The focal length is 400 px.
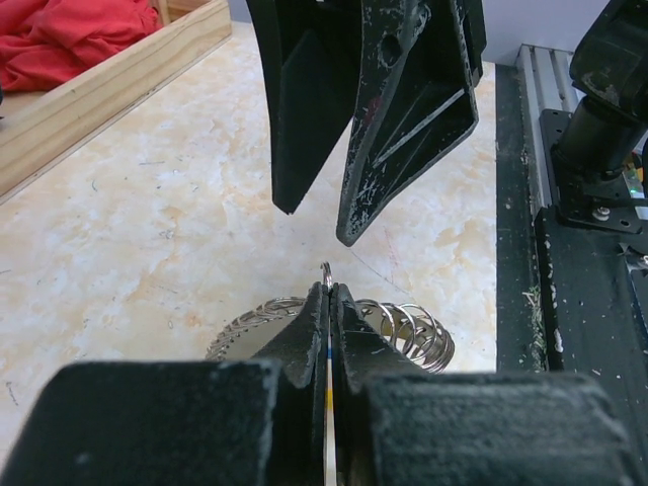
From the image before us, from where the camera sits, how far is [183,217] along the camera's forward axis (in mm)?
338

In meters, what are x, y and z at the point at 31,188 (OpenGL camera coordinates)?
(-0.267, 0.049, -0.351)

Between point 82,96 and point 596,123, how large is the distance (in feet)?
1.584

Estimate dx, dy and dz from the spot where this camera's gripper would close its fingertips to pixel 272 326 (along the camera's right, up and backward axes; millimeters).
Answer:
(-27, -19, -33)

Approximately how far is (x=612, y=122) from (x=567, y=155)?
0.053 metres

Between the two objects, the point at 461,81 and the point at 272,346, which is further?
the point at 461,81

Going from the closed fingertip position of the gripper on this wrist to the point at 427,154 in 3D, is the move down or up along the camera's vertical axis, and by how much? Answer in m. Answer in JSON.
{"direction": "up", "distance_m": 0.056}

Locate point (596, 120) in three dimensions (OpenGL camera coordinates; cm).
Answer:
(24.1, 11.0, -35.2)

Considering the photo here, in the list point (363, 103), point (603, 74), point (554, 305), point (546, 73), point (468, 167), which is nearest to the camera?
point (363, 103)

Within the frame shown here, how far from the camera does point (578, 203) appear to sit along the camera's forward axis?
14.09 inches

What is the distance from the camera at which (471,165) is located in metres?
0.407

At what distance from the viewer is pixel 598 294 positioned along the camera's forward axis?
0.301 metres

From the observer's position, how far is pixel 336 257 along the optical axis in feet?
1.040

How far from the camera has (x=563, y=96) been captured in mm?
515

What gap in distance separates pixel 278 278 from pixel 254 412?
0.888 ft

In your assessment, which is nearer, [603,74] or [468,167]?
[603,74]

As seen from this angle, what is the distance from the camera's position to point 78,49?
1.412 ft

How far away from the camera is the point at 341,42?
152 mm

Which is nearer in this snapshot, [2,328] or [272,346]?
[272,346]

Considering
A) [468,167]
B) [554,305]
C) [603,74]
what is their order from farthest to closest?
[468,167]
[603,74]
[554,305]

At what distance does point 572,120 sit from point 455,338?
263 millimetres

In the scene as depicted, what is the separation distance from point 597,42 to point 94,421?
1.351 ft

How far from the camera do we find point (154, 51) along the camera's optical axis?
1.485 feet

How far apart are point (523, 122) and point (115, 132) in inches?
18.92

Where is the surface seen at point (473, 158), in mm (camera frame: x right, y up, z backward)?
(152, 90, -416)

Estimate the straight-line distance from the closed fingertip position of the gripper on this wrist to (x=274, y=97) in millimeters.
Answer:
86

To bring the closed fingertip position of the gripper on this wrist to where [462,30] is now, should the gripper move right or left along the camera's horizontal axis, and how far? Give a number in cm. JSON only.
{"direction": "right", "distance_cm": 4.7}
